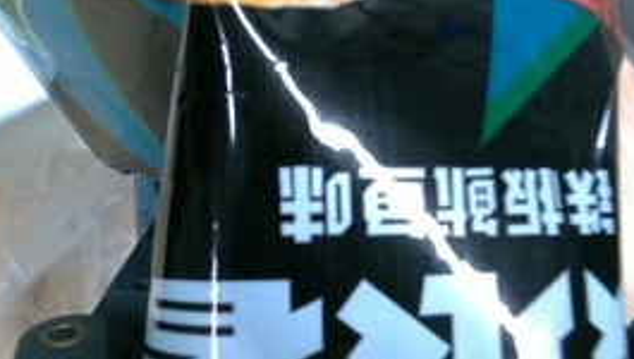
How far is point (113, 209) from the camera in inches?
9.38

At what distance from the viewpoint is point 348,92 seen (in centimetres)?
5.8

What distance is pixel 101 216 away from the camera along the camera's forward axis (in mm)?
235

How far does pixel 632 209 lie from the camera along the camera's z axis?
1.237ft

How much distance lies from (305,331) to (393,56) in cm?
3.2

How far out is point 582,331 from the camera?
0.061 metres

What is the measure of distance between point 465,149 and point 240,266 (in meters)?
0.028

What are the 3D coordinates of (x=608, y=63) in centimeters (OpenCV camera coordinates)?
(3.4, -1.4, 6.3)

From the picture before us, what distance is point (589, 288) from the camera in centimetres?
6.1

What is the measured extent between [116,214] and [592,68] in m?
0.219

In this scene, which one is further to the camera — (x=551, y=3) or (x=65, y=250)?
(x=65, y=250)

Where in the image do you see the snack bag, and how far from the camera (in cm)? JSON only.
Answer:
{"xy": [383, 216], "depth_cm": 5.8}

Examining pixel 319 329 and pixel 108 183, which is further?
pixel 108 183

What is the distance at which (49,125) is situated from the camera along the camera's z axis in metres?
0.207

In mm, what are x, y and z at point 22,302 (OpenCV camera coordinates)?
(-130, 54, 220)

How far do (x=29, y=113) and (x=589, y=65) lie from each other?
0.184 m

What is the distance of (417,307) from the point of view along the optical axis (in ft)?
0.189
